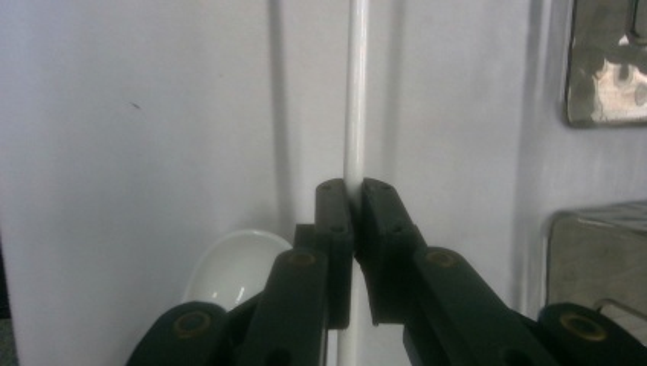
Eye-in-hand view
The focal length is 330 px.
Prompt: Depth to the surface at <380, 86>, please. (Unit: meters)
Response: 0.158 meters.

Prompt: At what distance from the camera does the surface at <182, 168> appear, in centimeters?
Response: 14.6 centimeters.

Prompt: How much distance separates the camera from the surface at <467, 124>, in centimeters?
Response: 16.9 centimeters.

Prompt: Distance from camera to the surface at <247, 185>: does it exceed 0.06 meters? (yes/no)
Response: Yes.

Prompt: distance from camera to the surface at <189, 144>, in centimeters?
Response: 14.6 centimeters.

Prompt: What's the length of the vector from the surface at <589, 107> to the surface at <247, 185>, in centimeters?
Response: 18.2 centimeters.

